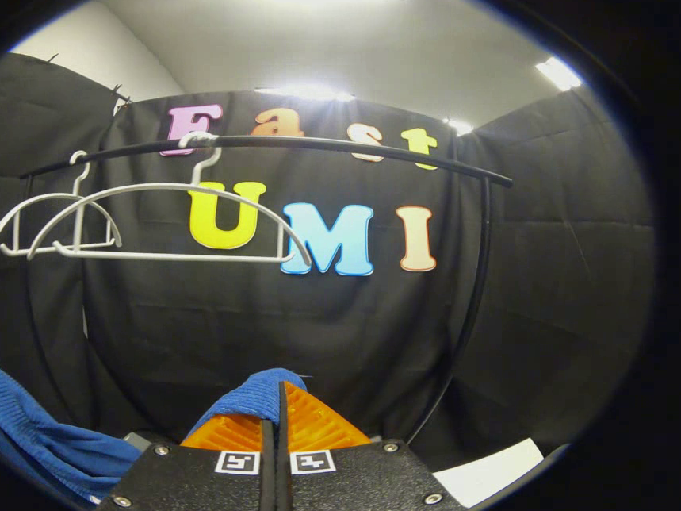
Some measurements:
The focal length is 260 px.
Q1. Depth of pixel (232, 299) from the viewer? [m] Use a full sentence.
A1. The estimated depth of pixel (232, 299) from the camera is 0.892 metres.

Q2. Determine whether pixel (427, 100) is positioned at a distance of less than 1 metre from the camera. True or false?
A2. false

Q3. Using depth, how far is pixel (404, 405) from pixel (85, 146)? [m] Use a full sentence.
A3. The Euclidean distance from pixel (404, 405) to pixel (85, 146) measures 2.164 metres.

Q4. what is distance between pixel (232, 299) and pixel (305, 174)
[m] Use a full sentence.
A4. A straight line from pixel (232, 299) to pixel (305, 174) would be 0.666 metres long.

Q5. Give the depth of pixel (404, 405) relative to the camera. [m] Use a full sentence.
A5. Pixel (404, 405) is at a depth of 1.101 metres.

